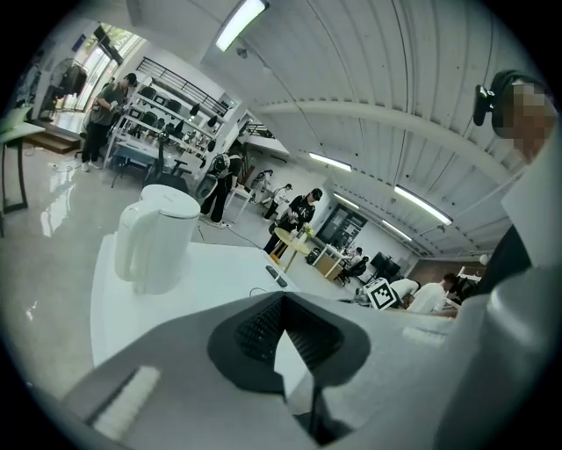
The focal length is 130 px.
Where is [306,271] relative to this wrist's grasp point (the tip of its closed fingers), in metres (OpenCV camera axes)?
(0.574, 0.997, 2.929)

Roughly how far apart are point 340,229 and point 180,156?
506.1cm

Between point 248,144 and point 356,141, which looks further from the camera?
point 248,144

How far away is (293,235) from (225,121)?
2.959 m

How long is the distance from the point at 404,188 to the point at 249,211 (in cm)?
411.9

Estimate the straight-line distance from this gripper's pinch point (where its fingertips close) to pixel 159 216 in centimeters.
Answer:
23.6

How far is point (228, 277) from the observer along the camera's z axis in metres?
0.481

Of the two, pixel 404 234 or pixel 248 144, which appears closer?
pixel 404 234

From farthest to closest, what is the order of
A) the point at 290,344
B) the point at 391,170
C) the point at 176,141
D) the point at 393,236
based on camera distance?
1. the point at 393,236
2. the point at 391,170
3. the point at 176,141
4. the point at 290,344

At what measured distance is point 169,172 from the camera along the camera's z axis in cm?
182.6

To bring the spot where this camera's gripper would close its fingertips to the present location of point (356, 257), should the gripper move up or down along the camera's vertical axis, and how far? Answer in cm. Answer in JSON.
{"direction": "down", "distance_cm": 81.8}

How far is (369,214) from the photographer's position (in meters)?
4.297

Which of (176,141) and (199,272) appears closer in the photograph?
(199,272)

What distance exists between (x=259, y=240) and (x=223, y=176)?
4.960 ft

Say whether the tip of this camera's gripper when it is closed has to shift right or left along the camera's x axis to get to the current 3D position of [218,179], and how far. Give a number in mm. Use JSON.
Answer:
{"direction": "left", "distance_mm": 1093}

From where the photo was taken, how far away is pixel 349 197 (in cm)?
448.2

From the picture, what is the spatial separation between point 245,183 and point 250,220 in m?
1.956

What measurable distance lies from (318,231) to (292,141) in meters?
3.260

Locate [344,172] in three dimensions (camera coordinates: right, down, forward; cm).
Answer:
(181.9, -158.5, 352.7)

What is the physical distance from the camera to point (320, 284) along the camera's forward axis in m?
2.806

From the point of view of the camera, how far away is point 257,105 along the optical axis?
104.83 inches

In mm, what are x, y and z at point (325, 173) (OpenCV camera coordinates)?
(1454, -1805, 4212)

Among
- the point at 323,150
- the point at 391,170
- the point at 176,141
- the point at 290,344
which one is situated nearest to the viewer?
the point at 290,344

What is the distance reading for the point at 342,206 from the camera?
4656 millimetres

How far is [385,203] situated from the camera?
11.434 feet

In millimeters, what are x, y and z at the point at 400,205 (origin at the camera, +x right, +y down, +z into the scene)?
(3188, -584, 2868)

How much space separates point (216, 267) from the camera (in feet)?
1.583
